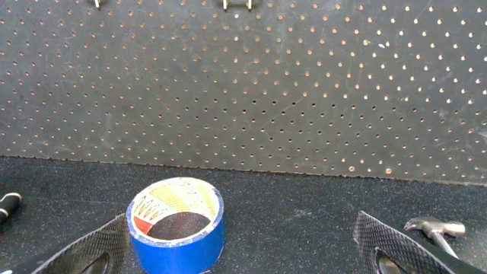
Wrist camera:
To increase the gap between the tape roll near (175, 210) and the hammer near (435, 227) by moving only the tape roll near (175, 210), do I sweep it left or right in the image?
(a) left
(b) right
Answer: a
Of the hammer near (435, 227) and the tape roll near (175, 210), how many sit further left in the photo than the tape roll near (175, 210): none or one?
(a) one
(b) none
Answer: b
